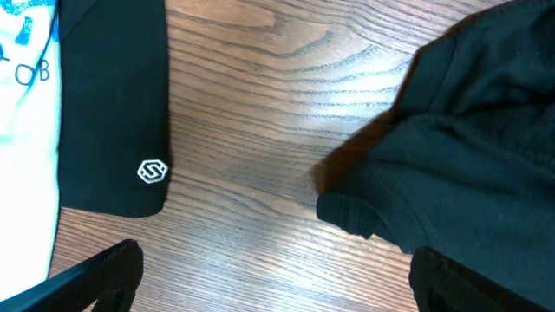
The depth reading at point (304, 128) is 20.3 cm.
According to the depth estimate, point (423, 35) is 18.7 cm from the camera.
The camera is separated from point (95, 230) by 22.5 cm.
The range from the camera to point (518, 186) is 18.4 cm.
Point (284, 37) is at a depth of 19.0 cm.
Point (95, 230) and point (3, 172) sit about 7.5 cm from each other.
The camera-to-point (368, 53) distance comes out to 19.0 cm.
